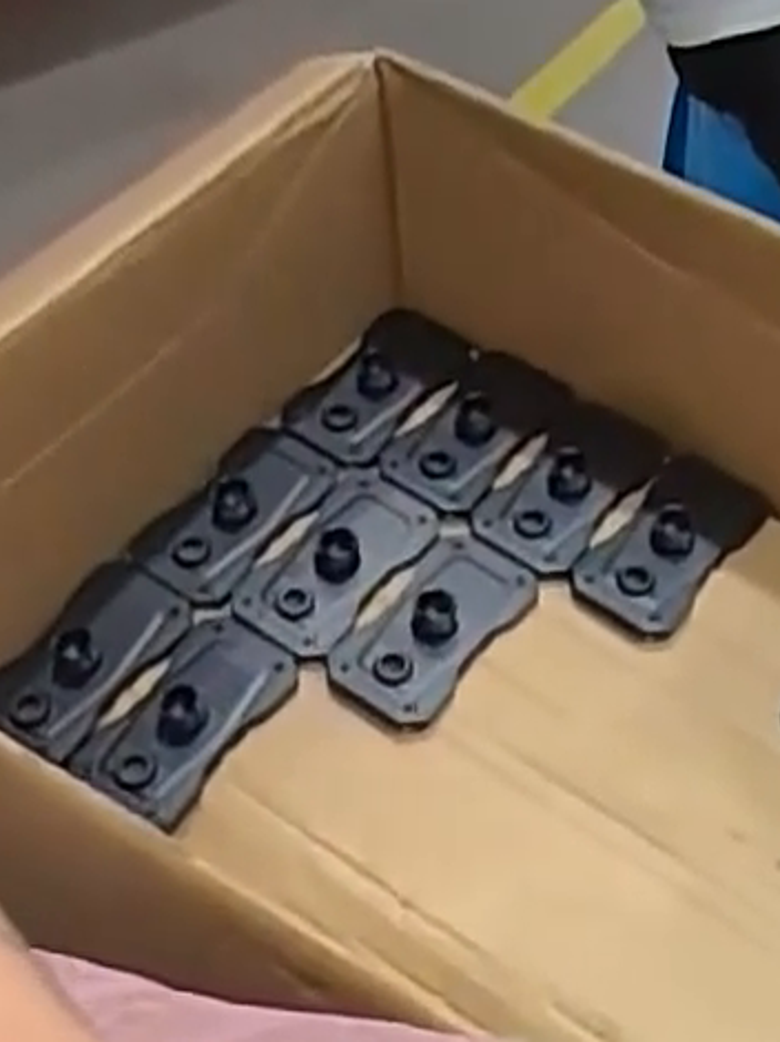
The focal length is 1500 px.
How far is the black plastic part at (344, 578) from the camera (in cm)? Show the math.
Edge pixels: (402, 492), (266, 636)
Physical size ≈ 10.0 cm
Size in the image = √((402 − 266)² + (636 − 492)²) = 198 px
Distance from the camera = focal length × physical size ÷ size in the image = 1500 × 10.0 ÷ 198 = 75.8 cm
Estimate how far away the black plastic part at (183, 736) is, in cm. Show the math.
Edge pixels: (256, 633), (114, 800)
Physical size ≈ 10.3 cm
Size in the image = √((256 − 114)² + (800 − 633)²) = 219 px
Distance from the camera = focal length × physical size ÷ size in the image = 1500 × 10.3 ÷ 219 = 70.5 cm
